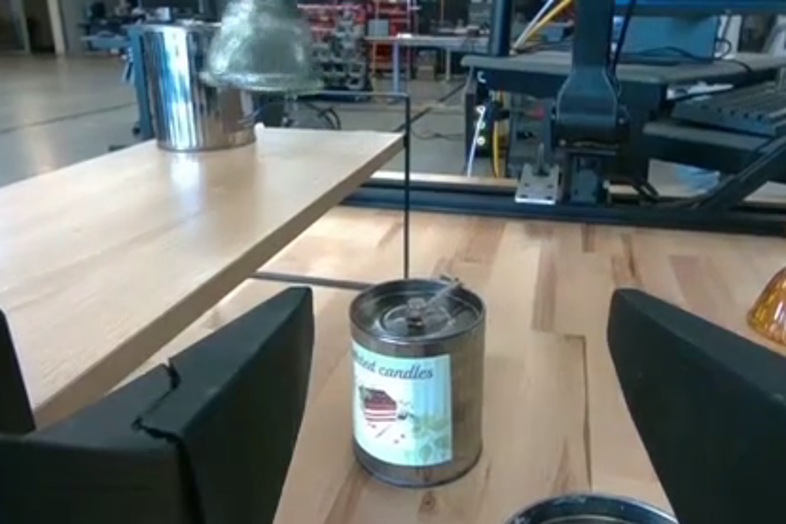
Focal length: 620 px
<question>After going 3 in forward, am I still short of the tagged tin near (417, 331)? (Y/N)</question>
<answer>Y</answer>
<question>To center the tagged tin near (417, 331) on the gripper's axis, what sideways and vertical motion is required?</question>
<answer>0.3 in left / 4.3 in down</answer>
